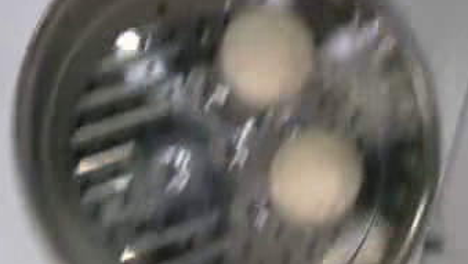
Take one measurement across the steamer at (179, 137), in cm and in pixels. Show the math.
Physical size: about 30.1 cm
Edges: (15, 137), (439, 137)
Size in the image = 439 - 15 = 424 px
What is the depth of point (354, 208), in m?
0.369
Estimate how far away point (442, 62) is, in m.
0.595
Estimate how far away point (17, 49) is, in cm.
47.3
